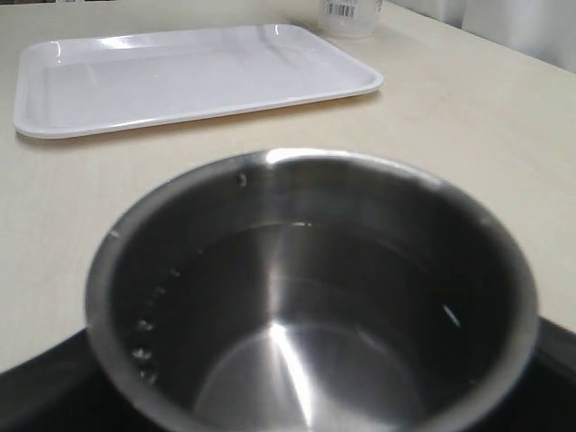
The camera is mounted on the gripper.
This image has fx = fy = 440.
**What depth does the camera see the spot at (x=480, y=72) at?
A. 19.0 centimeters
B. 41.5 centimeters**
B. 41.5 centimeters

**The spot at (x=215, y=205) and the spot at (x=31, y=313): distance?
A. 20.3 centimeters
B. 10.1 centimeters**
B. 10.1 centimeters

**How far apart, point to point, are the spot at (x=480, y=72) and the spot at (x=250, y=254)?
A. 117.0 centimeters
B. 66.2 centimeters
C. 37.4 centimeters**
C. 37.4 centimeters

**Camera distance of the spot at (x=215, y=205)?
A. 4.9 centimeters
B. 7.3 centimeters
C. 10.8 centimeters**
C. 10.8 centimeters

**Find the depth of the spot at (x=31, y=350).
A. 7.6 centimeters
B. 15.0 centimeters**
B. 15.0 centimeters

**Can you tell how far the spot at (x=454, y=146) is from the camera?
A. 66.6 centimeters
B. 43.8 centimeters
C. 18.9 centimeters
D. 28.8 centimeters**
D. 28.8 centimeters

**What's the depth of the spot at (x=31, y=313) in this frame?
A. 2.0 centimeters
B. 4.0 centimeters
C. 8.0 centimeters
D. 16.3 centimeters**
D. 16.3 centimeters

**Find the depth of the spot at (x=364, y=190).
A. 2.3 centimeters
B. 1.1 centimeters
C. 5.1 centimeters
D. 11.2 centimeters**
D. 11.2 centimeters

